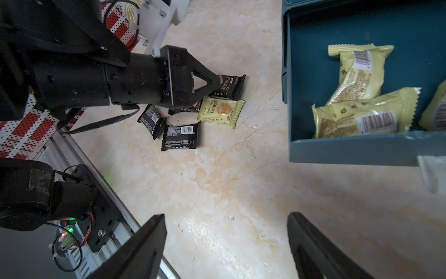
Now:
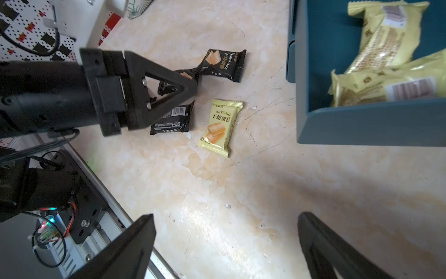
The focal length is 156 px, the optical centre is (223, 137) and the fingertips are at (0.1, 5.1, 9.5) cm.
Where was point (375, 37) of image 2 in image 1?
[348, 77]
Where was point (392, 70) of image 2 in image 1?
[362, 104]
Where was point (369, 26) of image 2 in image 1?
[344, 66]
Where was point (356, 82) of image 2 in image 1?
[335, 112]
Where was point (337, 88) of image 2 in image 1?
[317, 119]
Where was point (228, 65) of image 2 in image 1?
[229, 87]
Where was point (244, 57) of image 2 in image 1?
[243, 81]
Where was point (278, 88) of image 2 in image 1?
[276, 109]
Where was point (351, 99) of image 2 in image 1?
[331, 126]
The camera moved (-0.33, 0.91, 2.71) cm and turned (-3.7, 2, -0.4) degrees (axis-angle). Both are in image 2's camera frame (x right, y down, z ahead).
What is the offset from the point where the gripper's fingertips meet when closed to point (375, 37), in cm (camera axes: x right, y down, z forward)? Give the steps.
In image 1: (348, 77)
Lens distortion: small
With the camera's turn undone = (348, 77) rotated by (3.7, -2, 0.4) degrees = (343, 68)
Disparity in x = 343 − 375 = -32 px
Pixels from centre = 343 − 223 = 120 px
Depth = (focal length × move right − pixels from centre × move ahead) ÷ disparity = (156 × (-0.33) − 120 × 2.71) ÷ (-32) = (-51.48 − 325.2) ÷ (-32) = -376.68 ÷ (-32) = 11.8 cm
Right of the camera ≈ 11.5 cm
Down from the camera ≈ -7.1 cm
From the fingertips = (right, down, depth) − fingertips = (11.5, -7.1, 11.8) − (0.1, 5.1, 9.5) = (11.4, -12.2, 2.3) cm
Would closing now pinch that exact spot? no
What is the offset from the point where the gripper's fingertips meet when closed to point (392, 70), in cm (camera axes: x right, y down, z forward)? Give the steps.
In image 1: (362, 104)
Lens distortion: small
With the camera's turn undone = (362, 104) rotated by (3.7, -2, 0.4) degrees = (355, 95)
Disparity in x = 355 − 392 = -37 px
Pixels from centre = 355 − 223 = 132 px
Depth = (focal length × move right − pixels from centre × move ahead) ÷ disparity = (156 × (-0.33) − 132 × 2.71) ÷ (-37) = (-51.48 − 357.72) ÷ (-37) = -409.2 ÷ (-37) = 11.1 cm
Right of the camera ≈ 12.1 cm
Down from the camera ≈ -4.4 cm
From the fingertips = (right, down, depth) − fingertips = (12.1, -4.4, 11.1) − (0.1, 5.1, 9.5) = (12.0, -9.5, 1.6) cm
Would closing now pinch that exact spot? no
